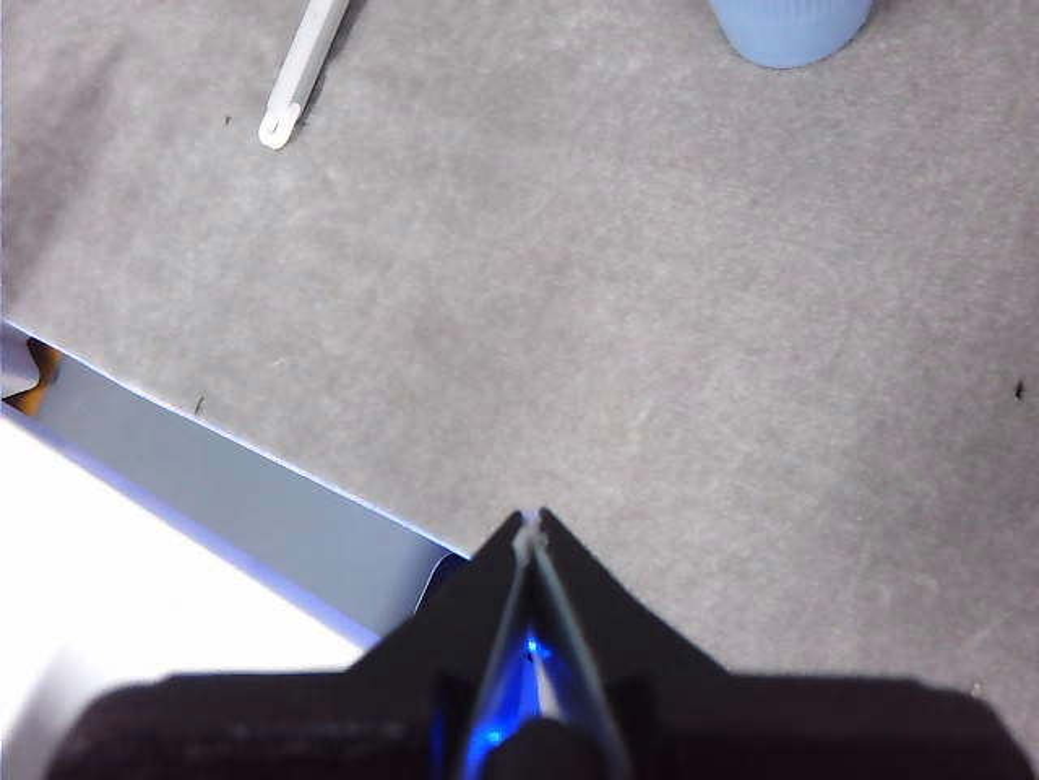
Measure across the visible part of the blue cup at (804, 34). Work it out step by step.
True size ≈ 4.7 cm
Edges: (724, 34), (854, 34)
Apparent size = 854 - 724 = 130 px
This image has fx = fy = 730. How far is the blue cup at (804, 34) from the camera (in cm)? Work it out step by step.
Distance = focal length * true size / apparent size = 730 * 4.7 / 130 = 26.4 cm
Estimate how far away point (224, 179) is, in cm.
39.5
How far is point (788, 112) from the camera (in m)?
0.28
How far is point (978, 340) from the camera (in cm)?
24.3
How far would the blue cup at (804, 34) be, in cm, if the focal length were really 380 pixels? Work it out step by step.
Distance = focal length * true size / apparent size = 380 * 4.7 / 130 = 13.7 cm
